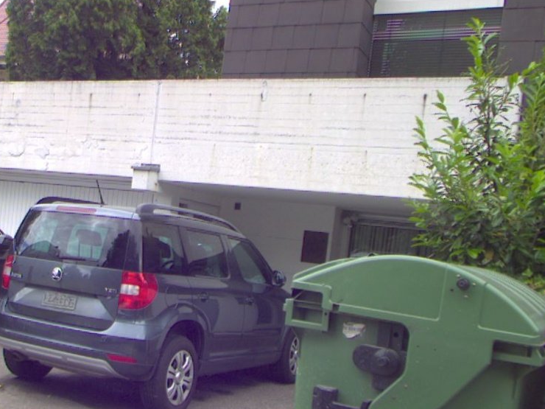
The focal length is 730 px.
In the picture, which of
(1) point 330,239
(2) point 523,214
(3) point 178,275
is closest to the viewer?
(2) point 523,214

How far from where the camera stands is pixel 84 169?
1029cm

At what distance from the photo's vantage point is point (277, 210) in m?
11.7

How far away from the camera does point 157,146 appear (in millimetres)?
9876

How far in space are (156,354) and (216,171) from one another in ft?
14.5

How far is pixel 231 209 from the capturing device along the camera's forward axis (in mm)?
11929

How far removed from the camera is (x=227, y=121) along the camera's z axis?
9588 mm

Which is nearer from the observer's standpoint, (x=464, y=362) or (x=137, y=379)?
(x=464, y=362)

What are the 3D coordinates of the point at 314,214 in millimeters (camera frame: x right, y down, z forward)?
(600, 151, 11471)

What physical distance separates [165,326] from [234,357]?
145 cm

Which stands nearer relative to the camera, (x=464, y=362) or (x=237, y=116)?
(x=464, y=362)

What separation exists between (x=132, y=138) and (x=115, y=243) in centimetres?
290

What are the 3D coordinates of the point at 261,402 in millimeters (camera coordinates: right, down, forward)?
(-104, 1830, 6991)

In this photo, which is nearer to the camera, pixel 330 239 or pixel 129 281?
pixel 129 281

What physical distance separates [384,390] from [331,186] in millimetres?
5982

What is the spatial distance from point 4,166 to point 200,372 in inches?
239

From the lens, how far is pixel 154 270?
5.61 metres

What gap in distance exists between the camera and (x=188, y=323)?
6.21 m

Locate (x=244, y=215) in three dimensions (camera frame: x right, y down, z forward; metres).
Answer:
(-0.47, 0.18, 11.83)

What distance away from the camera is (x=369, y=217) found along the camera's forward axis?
11.7 metres

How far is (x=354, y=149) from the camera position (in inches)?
355

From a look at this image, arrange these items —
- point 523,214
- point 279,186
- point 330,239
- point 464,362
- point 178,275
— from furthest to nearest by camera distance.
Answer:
point 330,239 > point 279,186 > point 178,275 > point 523,214 > point 464,362

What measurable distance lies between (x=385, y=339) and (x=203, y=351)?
3.30m
